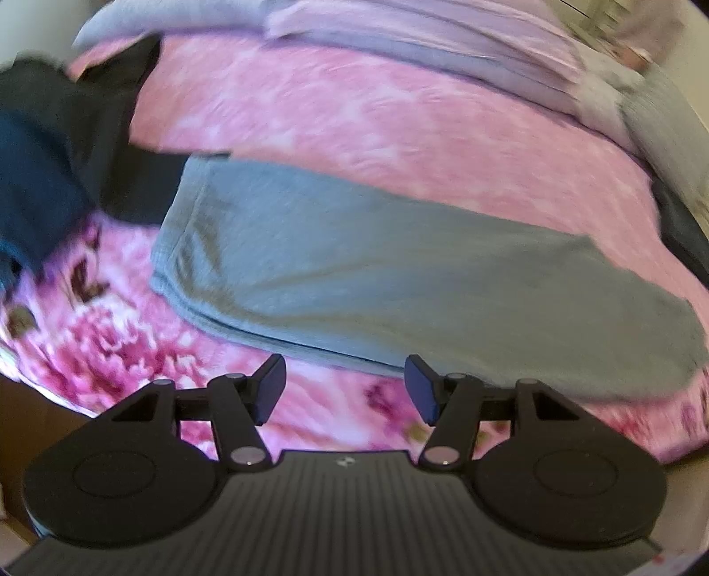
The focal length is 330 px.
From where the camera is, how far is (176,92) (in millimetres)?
496

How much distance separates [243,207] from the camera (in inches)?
14.56

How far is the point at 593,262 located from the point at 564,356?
17.1cm

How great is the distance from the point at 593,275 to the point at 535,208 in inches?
6.15

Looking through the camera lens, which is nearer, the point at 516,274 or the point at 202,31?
the point at 516,274

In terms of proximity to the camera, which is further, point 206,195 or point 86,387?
point 206,195

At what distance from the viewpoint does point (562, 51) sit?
505mm

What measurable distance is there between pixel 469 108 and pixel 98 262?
2.323ft

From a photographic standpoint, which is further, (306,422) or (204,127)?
(204,127)

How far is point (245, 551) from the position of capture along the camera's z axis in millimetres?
36

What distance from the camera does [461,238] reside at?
39.4 cm

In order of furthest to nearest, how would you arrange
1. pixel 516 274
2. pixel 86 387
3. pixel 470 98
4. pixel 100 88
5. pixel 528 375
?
pixel 470 98, pixel 100 88, pixel 516 274, pixel 528 375, pixel 86 387

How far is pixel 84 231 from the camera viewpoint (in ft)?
1.074

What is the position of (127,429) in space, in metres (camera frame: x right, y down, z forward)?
(-0.051, 0.035, 0.060)

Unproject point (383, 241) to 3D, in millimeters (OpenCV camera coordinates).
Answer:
(45, -46, 381)

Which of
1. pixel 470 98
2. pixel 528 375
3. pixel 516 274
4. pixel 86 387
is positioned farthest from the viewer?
pixel 470 98

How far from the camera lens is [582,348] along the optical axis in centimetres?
35.0

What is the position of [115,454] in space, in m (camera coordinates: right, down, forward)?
(-0.049, 0.037, 0.051)

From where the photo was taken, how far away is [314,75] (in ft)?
1.841

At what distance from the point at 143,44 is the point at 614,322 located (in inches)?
40.04

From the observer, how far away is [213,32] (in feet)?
2.047

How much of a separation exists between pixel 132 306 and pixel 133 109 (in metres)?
0.293

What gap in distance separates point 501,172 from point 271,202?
398 millimetres
